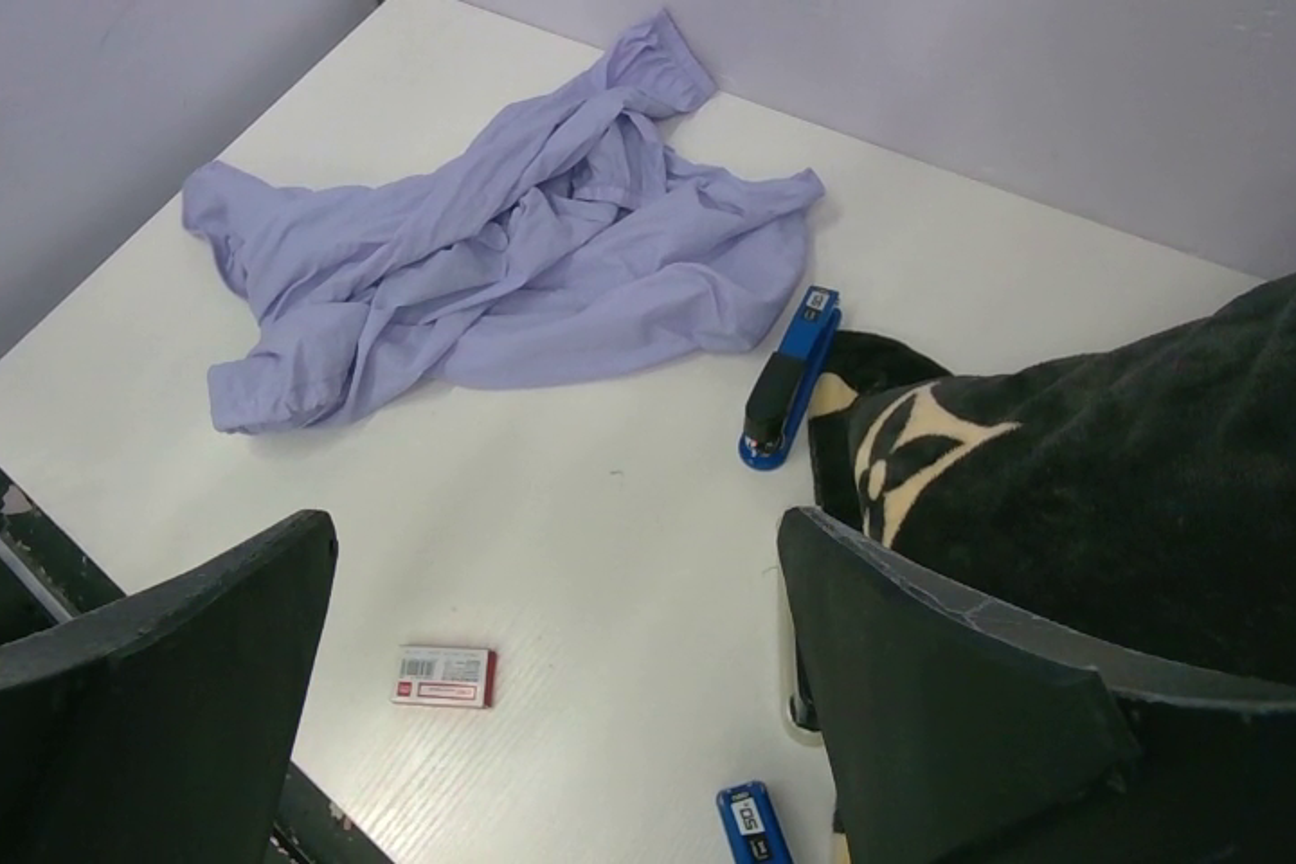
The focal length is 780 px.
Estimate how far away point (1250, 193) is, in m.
0.537
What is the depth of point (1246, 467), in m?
0.309
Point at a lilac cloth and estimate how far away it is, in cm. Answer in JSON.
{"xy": [558, 261], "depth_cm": 65.7}
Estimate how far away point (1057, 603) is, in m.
0.343
